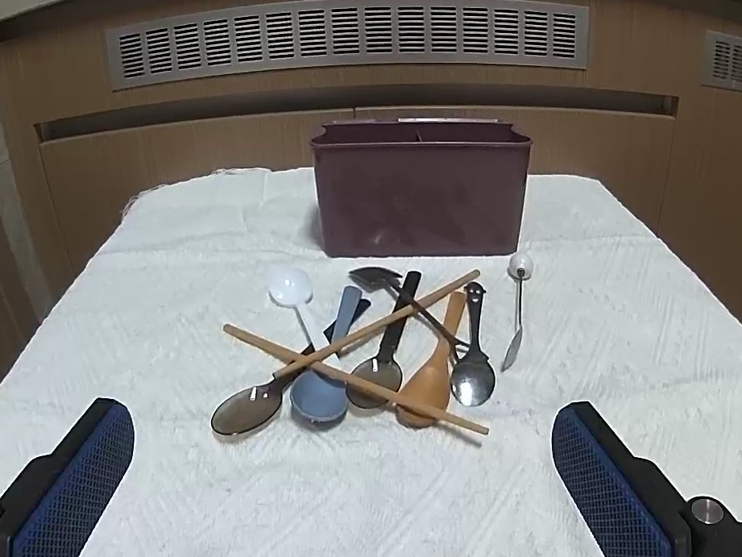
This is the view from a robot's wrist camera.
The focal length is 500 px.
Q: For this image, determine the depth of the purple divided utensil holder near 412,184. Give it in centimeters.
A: 40.1 cm
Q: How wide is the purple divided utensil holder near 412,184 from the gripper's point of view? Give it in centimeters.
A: 17.6 cm
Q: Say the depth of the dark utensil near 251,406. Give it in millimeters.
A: 279 mm
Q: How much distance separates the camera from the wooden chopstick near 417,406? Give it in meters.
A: 0.266 m
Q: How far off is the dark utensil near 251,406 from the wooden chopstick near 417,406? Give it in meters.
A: 0.096 m
